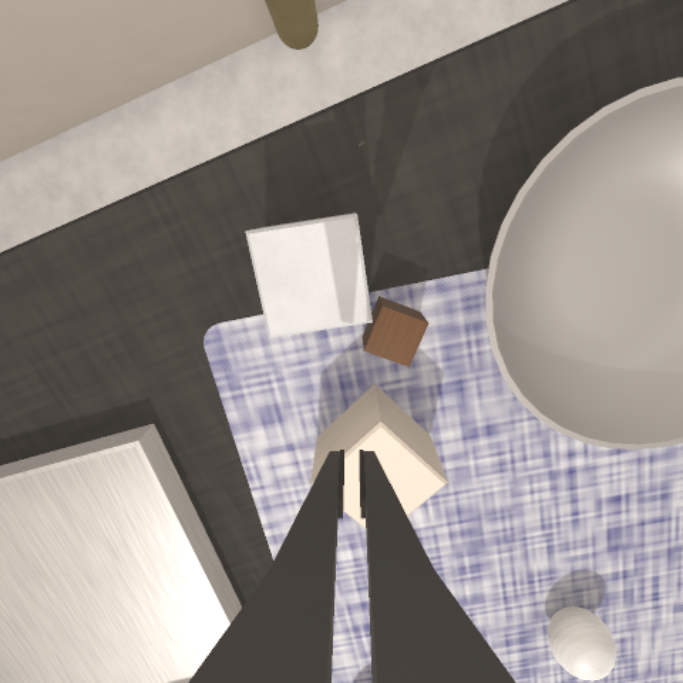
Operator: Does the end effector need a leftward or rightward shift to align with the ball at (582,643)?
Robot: Right, that's it.
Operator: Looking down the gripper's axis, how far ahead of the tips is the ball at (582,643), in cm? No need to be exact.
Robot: Still 6 cm.
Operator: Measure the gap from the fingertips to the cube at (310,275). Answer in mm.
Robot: It measures 74 mm.
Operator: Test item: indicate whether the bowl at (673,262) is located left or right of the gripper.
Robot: I'd say right.
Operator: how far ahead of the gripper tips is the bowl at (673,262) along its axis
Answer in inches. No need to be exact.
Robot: 3 in or so.
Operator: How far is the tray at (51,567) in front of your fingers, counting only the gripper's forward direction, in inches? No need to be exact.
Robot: The tray at (51,567) is 3 in ahead.
